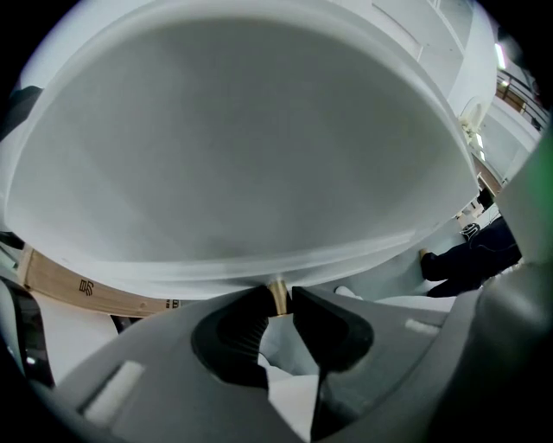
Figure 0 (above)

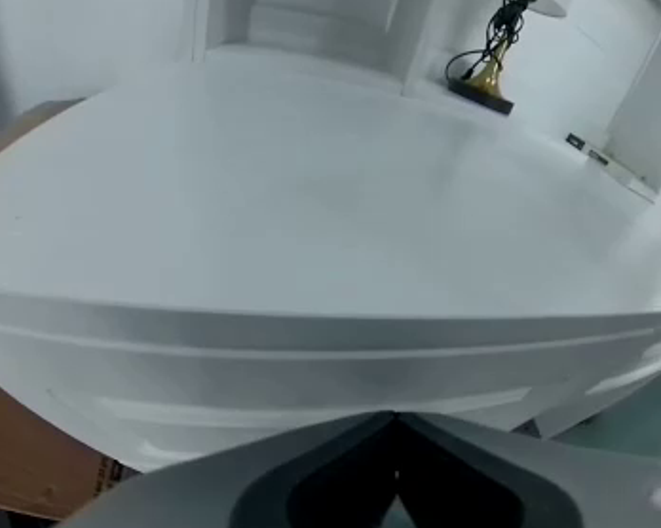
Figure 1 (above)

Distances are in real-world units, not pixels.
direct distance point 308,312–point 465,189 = 5.0 in.
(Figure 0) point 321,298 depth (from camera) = 3.0 in.
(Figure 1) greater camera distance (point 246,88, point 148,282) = Point 246,88.
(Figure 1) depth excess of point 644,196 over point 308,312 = 13.5 in.
